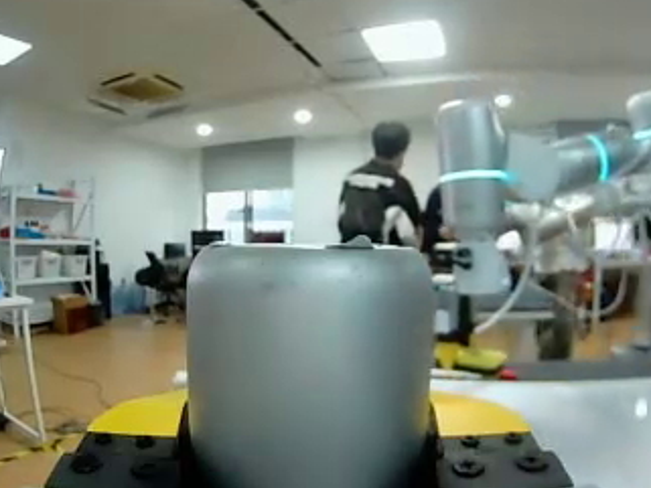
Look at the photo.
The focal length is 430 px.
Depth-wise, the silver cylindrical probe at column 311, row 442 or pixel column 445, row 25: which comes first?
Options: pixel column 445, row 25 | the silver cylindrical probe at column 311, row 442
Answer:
the silver cylindrical probe at column 311, row 442
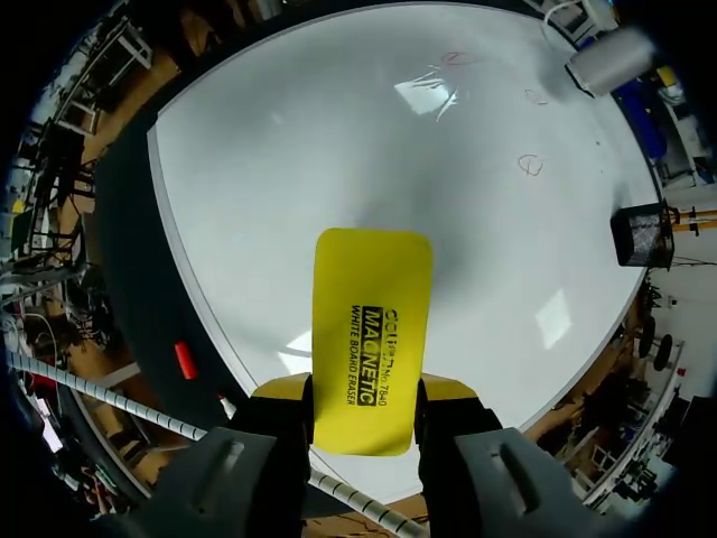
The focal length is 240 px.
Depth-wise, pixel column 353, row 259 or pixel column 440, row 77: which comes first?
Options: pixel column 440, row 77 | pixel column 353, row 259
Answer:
pixel column 353, row 259
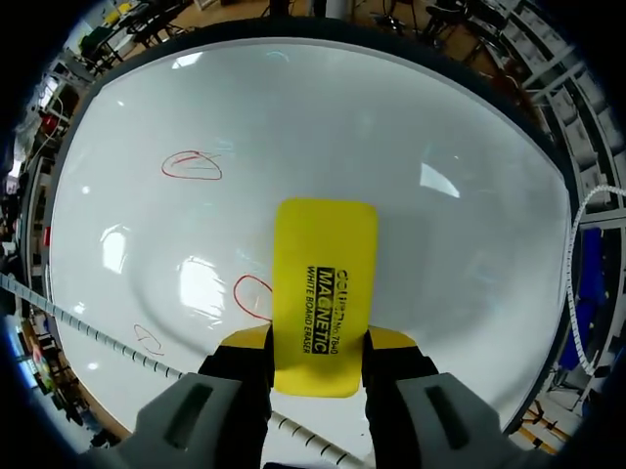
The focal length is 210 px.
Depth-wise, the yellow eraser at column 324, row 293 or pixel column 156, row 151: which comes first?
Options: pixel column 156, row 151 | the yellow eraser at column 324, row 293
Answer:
the yellow eraser at column 324, row 293
